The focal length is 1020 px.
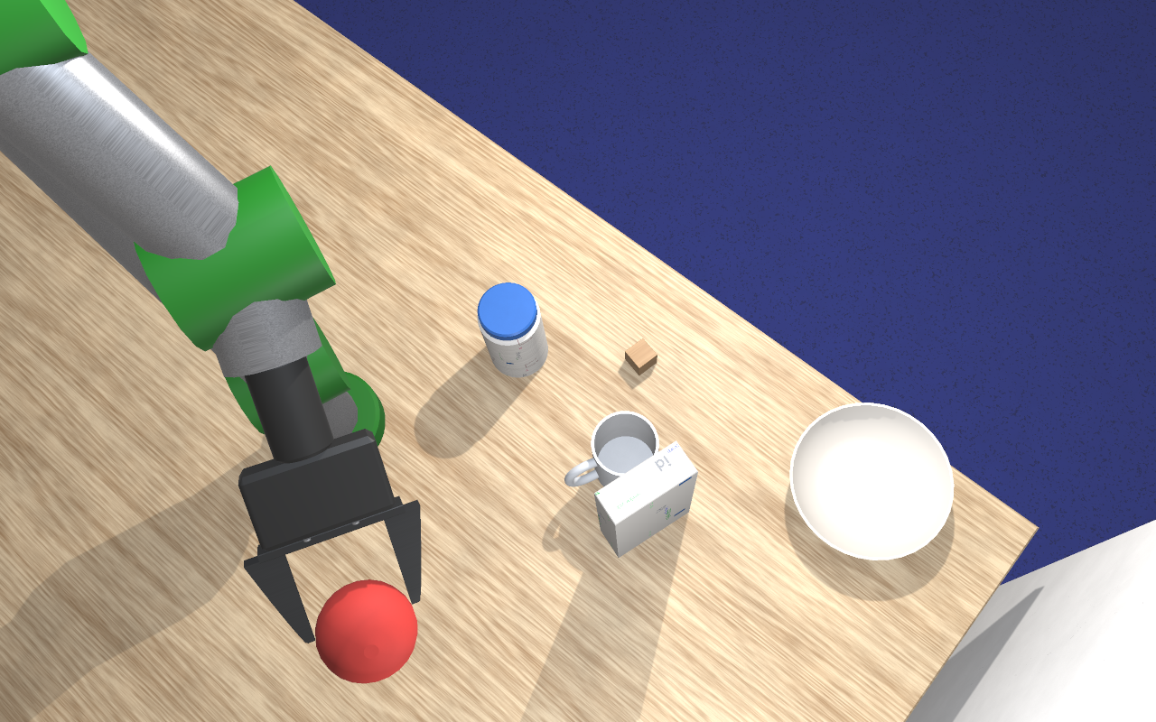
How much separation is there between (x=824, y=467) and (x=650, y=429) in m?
0.207

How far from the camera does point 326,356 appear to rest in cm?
96.7

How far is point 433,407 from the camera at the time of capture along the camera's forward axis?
117.3 cm

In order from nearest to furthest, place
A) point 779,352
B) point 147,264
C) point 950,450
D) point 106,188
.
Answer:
point 106,188
point 147,264
point 779,352
point 950,450

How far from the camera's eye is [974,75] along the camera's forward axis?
220.2 cm

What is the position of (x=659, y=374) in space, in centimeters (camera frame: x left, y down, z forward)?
(-9.4, 1.5, 117.3)

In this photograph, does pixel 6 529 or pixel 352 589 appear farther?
pixel 6 529

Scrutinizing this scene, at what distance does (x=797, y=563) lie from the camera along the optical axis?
1.090m

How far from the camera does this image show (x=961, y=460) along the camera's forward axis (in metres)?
1.911

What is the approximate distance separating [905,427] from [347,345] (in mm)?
643

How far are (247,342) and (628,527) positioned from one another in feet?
1.502

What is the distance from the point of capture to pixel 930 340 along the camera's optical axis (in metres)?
1.997

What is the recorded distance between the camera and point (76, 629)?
110.7 cm

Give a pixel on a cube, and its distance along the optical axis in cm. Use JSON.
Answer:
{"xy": [640, 356], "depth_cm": 115.3}

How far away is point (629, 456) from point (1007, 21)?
1658mm

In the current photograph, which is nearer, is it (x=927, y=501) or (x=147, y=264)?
(x=147, y=264)

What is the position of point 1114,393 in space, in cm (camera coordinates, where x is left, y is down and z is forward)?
(-102.2, 6.3, 194.0)

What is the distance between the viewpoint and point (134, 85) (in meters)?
1.354

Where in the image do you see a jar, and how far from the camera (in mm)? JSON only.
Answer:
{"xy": [513, 329], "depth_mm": 1062}
